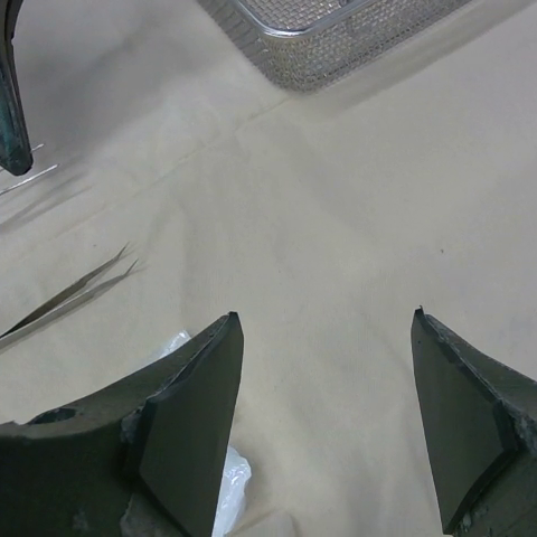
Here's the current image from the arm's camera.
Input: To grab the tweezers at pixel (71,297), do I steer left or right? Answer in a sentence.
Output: I'm going with left.
